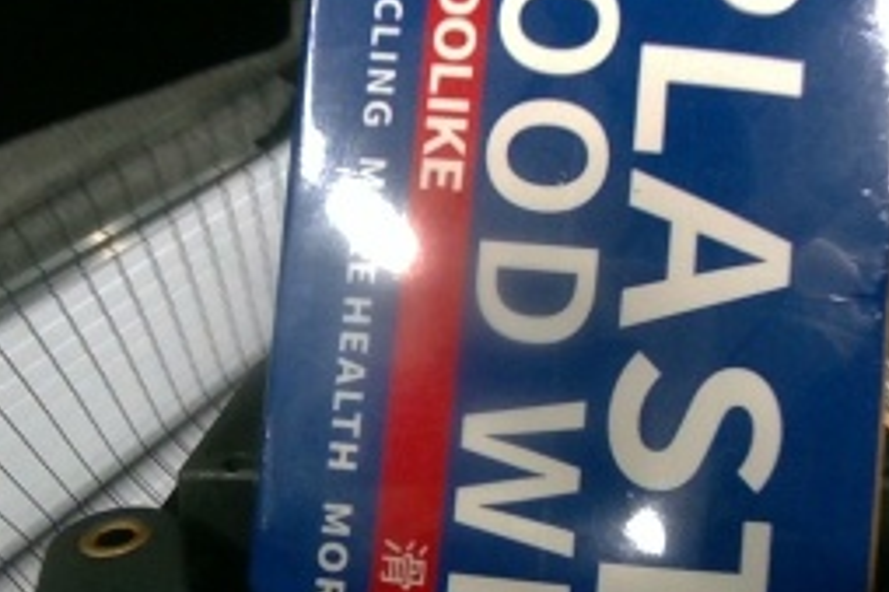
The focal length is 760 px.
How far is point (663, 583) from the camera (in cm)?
5.8
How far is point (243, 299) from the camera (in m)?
0.418
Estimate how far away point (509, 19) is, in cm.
5.9
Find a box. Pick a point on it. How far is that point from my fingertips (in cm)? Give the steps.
Where the fingertips would meet: pixel (510, 411), depth ≈ 11.2 cm
Box: pixel (586, 369), depth ≈ 5.8 cm
Forward = object depth − fingertip depth = 5.8 − 11.2 = -5.4 cm
Right of the fingertips ≈ 0.2 cm
Down from the fingertips ≈ -0.6 cm
Distance = √(forward² + right² + down²) = √((-5.4)² + 0.2² + (-0.6)²) = 5.4 cm
